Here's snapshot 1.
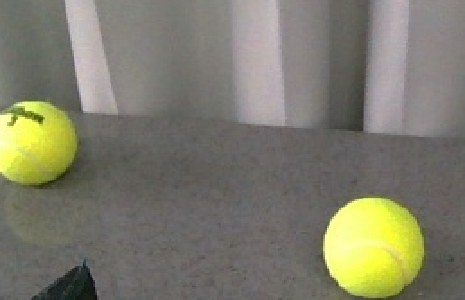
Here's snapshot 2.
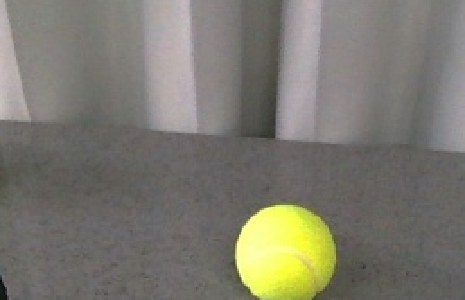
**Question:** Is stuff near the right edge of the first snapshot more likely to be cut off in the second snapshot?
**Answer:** No

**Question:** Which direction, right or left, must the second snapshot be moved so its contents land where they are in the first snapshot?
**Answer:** Right

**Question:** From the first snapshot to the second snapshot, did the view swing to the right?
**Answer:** Yes

